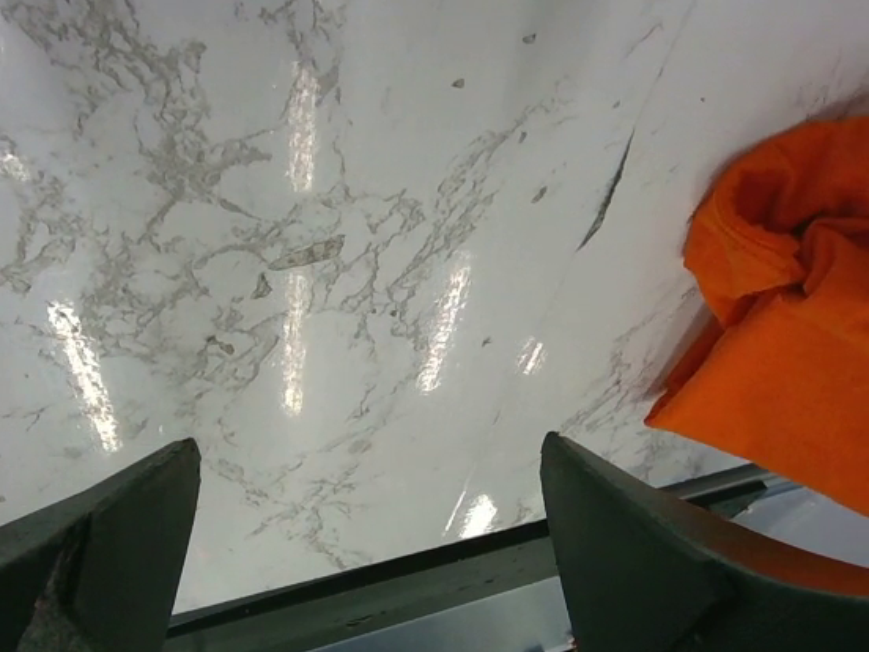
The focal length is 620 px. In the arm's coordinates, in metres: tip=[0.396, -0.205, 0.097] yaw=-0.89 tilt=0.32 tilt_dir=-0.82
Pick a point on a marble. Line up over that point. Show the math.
Marble: pixel (345, 238)
Going straight down, the gripper lands at: (286, 241)
Offset right in the image ≈ 0.020 m
Offset up in the image ≈ -0.004 m
Image right, in the arm's axes = (cos(yaw), sin(yaw)) = (cos(-0.89), sin(-0.89)) = (0.629, -0.777)
Image up, in the arm's axes = (-sin(yaw), cos(yaw)) = (0.777, 0.629)
Move = offset right × image right + offset up × image up = 0.020 × (0.629, -0.777) + (-0.004) × (0.777, 0.629) = (0.009, -0.018) m
Target = tip + move = (0.396, -0.205) + (0.009, -0.018) = (0.405, -0.223) m
Length of the move = √(0.009² + (-0.018)²) = 0.02012 m
Lined up before moving (within 0.02 m)? 0.02012 ≥ 0.02, so no
